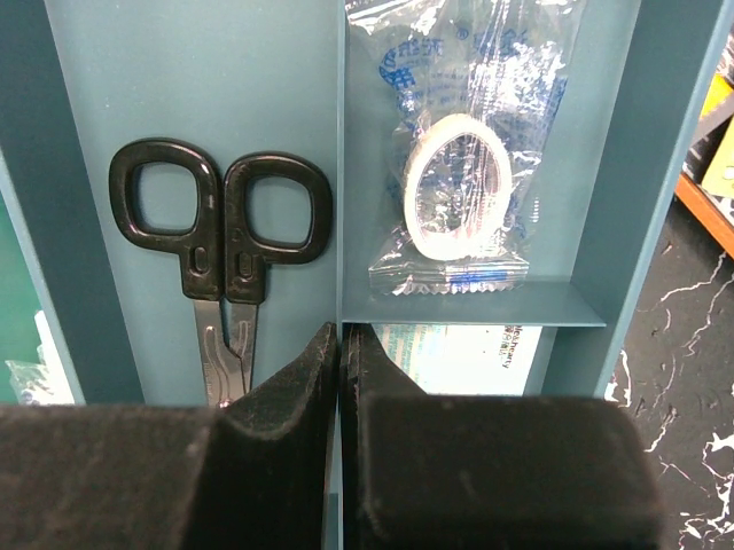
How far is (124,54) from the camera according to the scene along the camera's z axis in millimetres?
112

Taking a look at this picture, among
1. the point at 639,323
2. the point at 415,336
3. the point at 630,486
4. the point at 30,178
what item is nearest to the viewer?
the point at 630,486

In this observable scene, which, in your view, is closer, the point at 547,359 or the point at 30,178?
the point at 30,178

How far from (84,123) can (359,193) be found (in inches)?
2.99

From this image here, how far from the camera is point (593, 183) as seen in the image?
0.460 ft

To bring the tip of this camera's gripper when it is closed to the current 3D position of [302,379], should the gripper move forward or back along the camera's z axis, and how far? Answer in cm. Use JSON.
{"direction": "back", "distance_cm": 5.7}

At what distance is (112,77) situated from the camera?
114 millimetres

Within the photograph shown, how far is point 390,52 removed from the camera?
12.0cm

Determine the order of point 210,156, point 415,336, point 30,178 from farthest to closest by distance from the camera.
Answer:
point 415,336 > point 210,156 > point 30,178

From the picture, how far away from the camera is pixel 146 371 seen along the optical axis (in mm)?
154

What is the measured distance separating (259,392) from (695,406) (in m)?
0.356

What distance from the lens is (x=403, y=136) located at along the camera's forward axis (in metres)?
0.129

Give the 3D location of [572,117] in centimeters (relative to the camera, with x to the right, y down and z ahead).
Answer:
(6.1, -4.8, 13.3)

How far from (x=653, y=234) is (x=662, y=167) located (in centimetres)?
1.7

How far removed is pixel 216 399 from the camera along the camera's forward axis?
0.155 meters

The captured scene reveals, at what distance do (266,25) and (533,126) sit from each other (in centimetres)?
7.9

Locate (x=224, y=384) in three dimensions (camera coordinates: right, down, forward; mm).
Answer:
(-49, 36, 154)

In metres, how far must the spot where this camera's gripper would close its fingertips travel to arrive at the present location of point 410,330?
0.023

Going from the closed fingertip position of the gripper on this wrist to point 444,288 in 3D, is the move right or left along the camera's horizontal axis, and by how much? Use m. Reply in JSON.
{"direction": "right", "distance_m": 0.032}

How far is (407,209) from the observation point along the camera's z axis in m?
0.131

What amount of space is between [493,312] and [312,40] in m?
0.094

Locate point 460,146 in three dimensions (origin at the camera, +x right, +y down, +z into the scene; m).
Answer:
(0.026, -0.038, 0.127)

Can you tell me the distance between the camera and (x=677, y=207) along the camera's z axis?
295 mm

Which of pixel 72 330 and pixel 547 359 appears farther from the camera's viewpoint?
pixel 547 359

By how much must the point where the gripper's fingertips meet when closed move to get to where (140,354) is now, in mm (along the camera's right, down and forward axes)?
(-68, 9, 2)

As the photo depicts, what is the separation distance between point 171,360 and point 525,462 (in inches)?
5.72

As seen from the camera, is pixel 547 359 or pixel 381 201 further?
pixel 547 359
